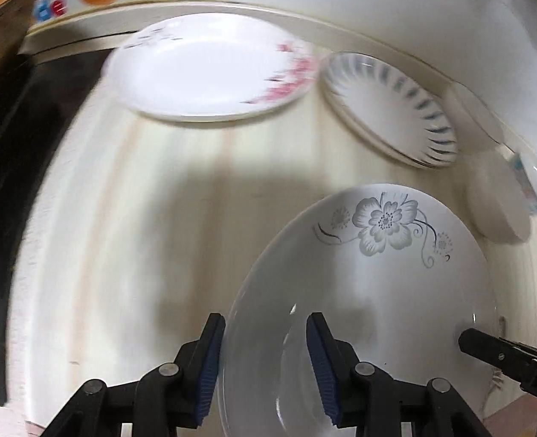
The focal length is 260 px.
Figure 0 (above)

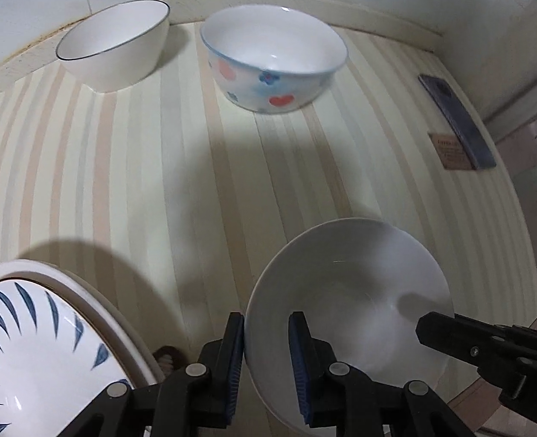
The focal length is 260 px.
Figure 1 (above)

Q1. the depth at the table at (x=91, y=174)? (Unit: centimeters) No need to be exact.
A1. 17

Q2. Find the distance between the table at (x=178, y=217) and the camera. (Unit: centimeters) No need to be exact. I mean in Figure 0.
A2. 18

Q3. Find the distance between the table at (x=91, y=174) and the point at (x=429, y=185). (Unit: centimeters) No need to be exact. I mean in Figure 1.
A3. 29

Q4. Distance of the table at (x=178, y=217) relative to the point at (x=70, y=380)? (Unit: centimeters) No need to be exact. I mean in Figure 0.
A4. 14

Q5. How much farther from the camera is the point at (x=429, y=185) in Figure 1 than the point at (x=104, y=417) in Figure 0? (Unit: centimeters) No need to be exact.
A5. 17

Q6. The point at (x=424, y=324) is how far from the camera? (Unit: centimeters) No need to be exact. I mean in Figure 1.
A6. 11

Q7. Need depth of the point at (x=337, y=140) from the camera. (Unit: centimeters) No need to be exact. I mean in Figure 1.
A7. 21

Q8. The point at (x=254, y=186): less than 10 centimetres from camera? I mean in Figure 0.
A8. no

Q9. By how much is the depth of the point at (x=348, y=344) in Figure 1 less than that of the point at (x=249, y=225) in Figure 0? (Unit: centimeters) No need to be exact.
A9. 5

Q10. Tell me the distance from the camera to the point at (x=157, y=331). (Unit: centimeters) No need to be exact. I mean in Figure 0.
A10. 14

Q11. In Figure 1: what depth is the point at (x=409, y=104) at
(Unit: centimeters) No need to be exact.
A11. 26

